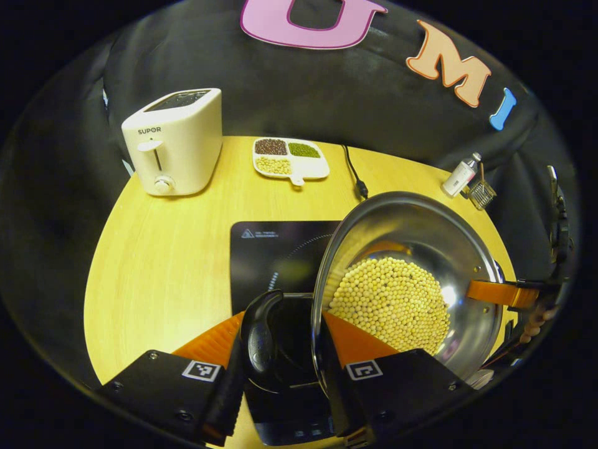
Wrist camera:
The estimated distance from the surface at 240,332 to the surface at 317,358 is 0.048 metres.
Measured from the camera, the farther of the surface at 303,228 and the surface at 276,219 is the surface at 276,219.
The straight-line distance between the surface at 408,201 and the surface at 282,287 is 0.162 metres.
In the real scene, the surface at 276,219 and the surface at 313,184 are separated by 0.118 metres, point to point.
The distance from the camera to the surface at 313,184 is 0.360 metres.
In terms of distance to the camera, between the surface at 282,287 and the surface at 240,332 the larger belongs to the surface at 282,287.
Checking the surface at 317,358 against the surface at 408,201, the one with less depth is the surface at 317,358.
